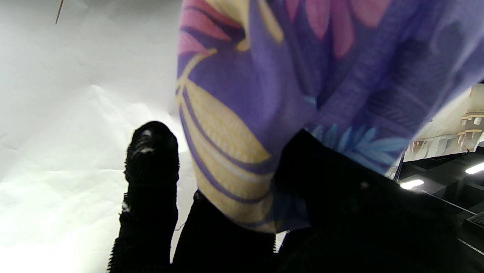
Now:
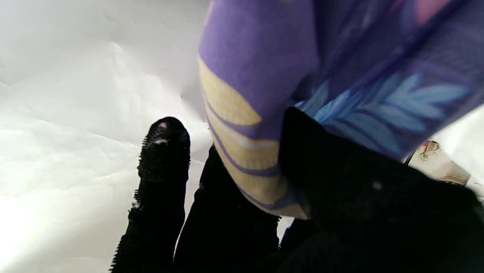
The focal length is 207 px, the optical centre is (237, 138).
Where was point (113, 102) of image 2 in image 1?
[109, 137]
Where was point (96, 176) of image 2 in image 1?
[115, 206]
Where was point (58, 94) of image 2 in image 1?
[59, 144]
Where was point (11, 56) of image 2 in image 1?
[9, 124]
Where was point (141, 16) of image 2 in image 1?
[110, 53]
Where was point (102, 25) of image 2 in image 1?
[78, 73]
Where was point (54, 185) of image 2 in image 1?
[81, 223]
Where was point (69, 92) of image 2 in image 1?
[68, 140]
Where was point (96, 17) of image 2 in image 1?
[71, 67]
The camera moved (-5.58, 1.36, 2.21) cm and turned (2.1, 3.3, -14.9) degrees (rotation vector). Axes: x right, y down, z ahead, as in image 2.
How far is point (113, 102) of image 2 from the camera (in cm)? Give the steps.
Same point in image 1: (109, 137)
Lens distortion: small
Without the rotation = (109, 137) rotated by (-2.1, -3.3, 14.9) degrees = (96, 109)
Parallax in x = 96 − 113 = -17 px
Pixels from centre = 96 − 237 = -141 px
Depth = (focal length × move right − pixels from centre × move ahead) / parallax = (207 × (-5.58) − (-141) × 2.21) / (-17) = (-1155.06 − (-311.61)) / (-17) = -843.45 / (-17) = 49.6 cm
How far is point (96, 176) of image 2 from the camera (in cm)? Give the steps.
Same point in image 1: (115, 206)
Lens distortion: small
Without the rotation = (115, 206) rotated by (-2.1, -3.3, 14.9) degrees = (82, 180)
Parallax in x = 82 − 96 = -14 px
Pixels from centre = 82 − 237 = -155 px
Depth = (focal length × move right − pixels from centre × move ahead) / parallax = (207 × (-5.58) − (-155) × 2.21) / (-14) = (-1155.06 − (-342.55)) / (-14) = -812.51 / (-14) = 58.0 cm
